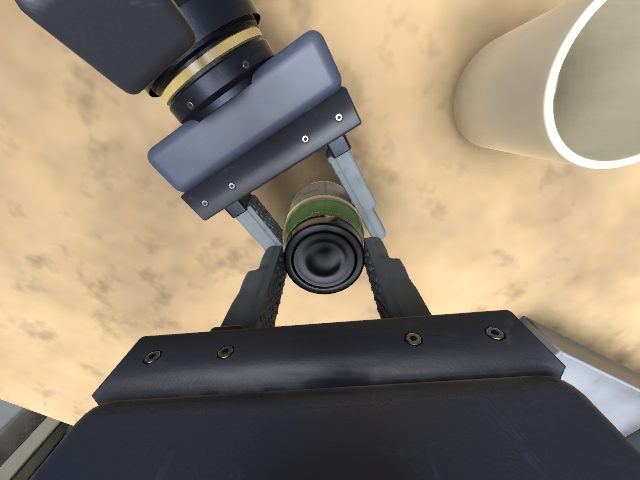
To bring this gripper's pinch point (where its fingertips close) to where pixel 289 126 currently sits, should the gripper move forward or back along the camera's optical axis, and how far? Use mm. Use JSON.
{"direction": "back", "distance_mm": 30}

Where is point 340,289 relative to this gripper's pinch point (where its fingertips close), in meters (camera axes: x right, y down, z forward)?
(0.010, 0.022, -0.003)

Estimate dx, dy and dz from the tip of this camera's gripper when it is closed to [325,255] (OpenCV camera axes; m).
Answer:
(0.000, 0.000, -0.012)

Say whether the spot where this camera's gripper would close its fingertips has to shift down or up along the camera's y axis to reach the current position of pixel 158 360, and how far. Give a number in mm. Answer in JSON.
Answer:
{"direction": "down", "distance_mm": 23}

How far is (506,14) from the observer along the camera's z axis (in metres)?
0.17

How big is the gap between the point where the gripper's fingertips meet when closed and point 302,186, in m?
0.09

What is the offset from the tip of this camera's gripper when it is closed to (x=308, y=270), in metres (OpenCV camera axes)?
(-0.010, 0.009, -0.007)

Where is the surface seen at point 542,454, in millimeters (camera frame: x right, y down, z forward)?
(36, 35, 42)

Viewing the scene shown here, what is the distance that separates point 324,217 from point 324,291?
0.05m

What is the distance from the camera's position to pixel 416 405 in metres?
0.05

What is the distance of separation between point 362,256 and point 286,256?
0.148 feet

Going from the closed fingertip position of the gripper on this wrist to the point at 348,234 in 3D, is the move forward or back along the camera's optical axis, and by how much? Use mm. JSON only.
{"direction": "back", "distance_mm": 19}

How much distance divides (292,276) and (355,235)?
46mm

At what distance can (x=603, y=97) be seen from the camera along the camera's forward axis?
15.6 centimetres

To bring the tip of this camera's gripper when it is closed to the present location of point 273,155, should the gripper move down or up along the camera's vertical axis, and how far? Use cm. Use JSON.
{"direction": "up", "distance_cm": 5.6}

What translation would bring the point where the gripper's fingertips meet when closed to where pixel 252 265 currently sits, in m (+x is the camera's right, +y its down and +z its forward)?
(-0.072, 0.016, 0.097)

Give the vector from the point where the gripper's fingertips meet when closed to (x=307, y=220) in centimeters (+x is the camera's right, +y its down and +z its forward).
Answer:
(-1.0, -2.1, -1.1)

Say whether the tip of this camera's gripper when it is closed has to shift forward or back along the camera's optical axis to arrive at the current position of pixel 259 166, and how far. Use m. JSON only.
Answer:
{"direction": "back", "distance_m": 0.020}

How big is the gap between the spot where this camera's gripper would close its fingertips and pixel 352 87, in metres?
0.13

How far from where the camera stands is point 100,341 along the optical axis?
30.7cm
